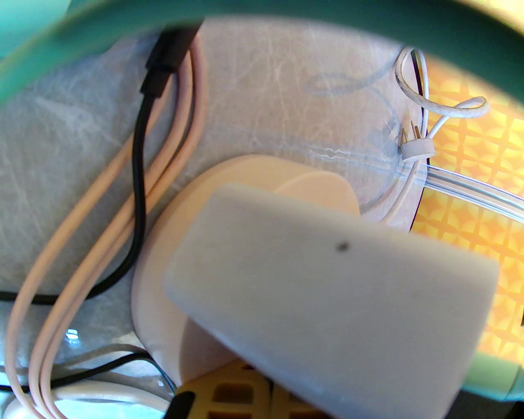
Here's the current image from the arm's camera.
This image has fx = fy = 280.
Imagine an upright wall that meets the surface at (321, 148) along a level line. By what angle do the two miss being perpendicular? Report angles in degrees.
0
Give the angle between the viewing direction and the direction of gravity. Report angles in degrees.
51
